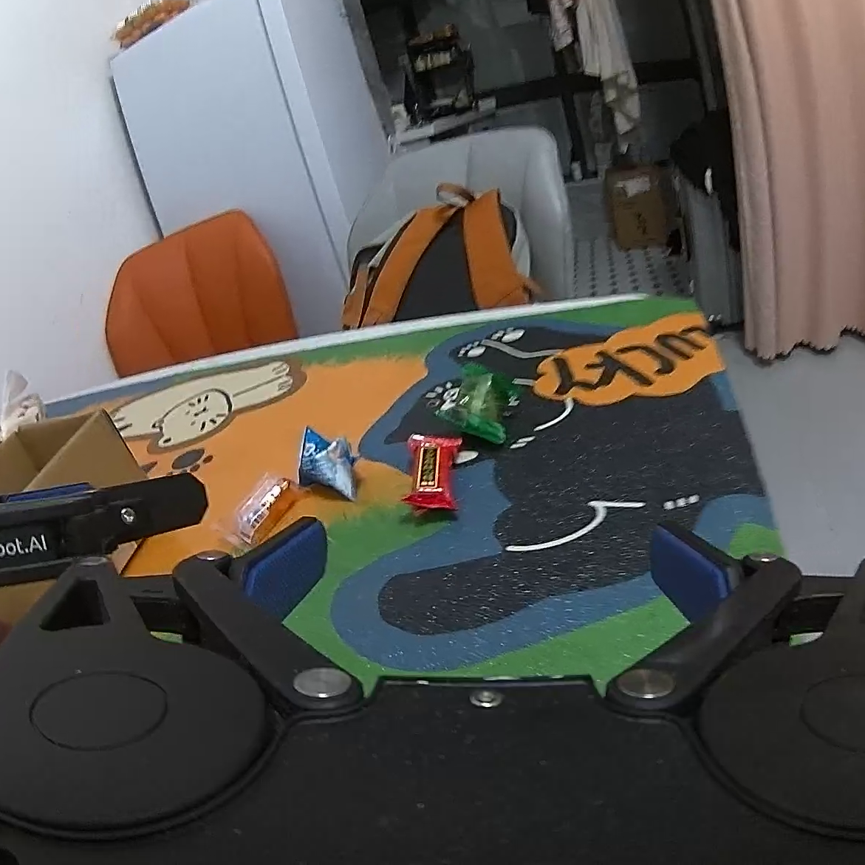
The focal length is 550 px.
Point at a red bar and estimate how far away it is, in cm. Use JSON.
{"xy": [431, 472], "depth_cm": 32.8}
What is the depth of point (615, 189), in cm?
264.9
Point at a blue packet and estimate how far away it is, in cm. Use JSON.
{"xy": [326, 459], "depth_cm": 34.8}
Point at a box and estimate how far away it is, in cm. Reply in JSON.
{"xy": [64, 456], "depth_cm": 29.0}
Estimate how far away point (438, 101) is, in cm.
288.4
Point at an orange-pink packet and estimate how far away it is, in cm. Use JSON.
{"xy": [260, 507], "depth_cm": 33.6}
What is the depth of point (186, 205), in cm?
118.8
